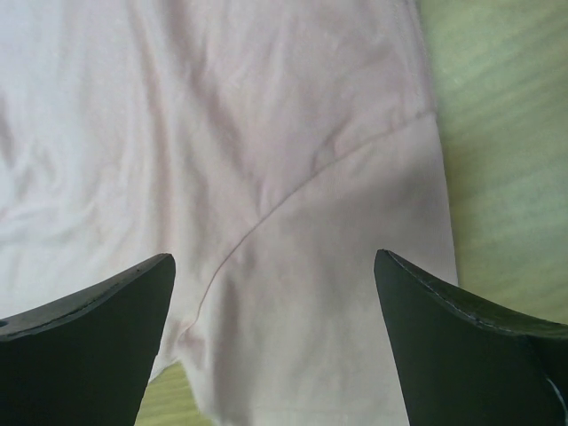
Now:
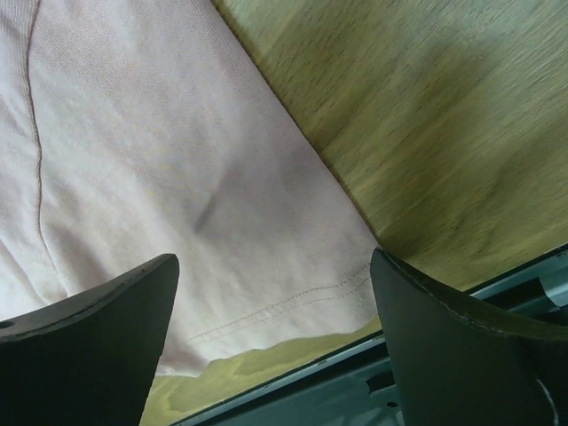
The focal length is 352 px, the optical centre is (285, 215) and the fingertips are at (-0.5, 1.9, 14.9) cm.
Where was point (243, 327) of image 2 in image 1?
[317, 419]
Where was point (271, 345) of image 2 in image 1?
out of view
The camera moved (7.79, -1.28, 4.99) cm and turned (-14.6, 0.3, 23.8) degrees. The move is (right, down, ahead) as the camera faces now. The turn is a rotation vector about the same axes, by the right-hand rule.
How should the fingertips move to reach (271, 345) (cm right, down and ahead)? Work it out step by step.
Match in image 1: out of view, so can't triangulate
Depth ≈ 20.5 cm
Right of the camera = (x - centre x) × depth / focal length = (271 - 285) × 20.5 / 352 = -0.8 cm
Down from the camera = (y - centre y) × depth / focal length = (345 - 215) × 20.5 / 352 = 7.6 cm
Offset = (right, down, depth) - fingertips = (-0.8, 7.6, 20.5) - (-0.5, 1.9, 14.9) = (-0.3, 5.7, 5.6) cm
Between the fingers? no
